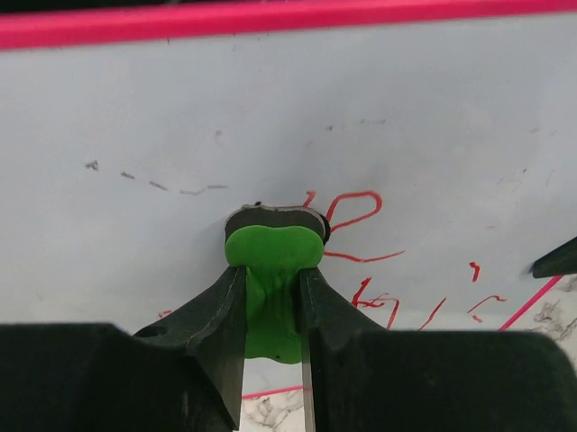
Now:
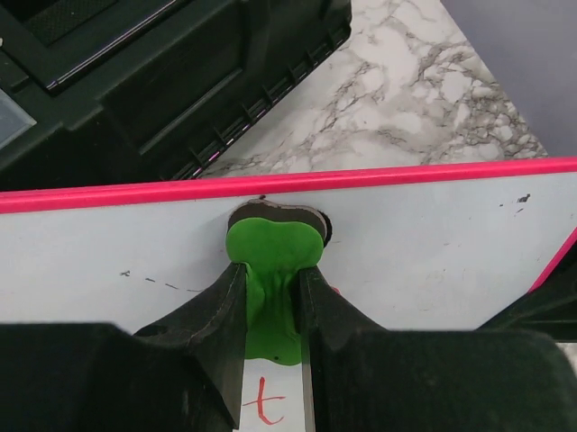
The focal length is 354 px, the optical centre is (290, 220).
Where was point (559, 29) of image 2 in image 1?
out of view
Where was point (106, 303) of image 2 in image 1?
[89, 212]
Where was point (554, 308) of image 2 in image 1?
out of view
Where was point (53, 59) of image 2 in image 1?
out of view
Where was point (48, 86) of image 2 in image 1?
out of view
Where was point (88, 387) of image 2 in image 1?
on the gripper
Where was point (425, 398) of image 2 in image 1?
on the gripper
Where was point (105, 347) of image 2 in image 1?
on the gripper
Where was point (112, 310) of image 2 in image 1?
[97, 221]
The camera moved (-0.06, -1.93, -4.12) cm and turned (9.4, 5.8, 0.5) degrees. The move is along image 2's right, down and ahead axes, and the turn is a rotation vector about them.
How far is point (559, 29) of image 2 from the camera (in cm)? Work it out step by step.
Match in image 1: out of view, so can't triangulate
Estimated depth ≈ 45.7 cm
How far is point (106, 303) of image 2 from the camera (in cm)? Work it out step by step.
Match in image 1: (89, 212)
Lens distortion: small
Corrected for the turn = (89, 212) rotated by (-9.4, -5.8, -0.5) degrees = (36, 274)
Shift in x = 36 - 106 = -70 px
Pixels from centre = 36 - 290 = -254 px
Depth = (focal length · move right - pixels from centre · move ahead) / shift = (354 · (-0.06) - (-254) · (-4.12)) / (-70) = (-21.24 - 1046.48) / (-70) = -1067.72 / (-70) = 15.3 cm
